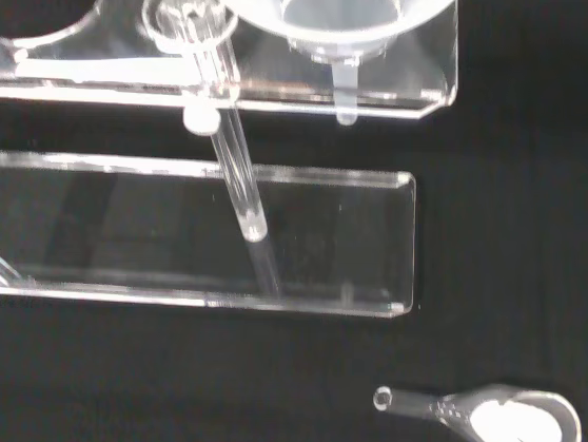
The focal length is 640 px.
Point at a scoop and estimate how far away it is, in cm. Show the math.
Position in the image: (505, 424)
Edge pixels: (374, 396), (580, 435)
Apparent size = √((580 - 374)² + (435 - 396)²) = 210 px
Real size ≈ 10.7 cm
Distance from the camera = focal length · real size / apparent size = 640 · 10.7 / 210 = 32.6 cm
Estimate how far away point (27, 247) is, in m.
0.40
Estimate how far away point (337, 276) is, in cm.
38.8
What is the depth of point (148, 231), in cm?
40.5
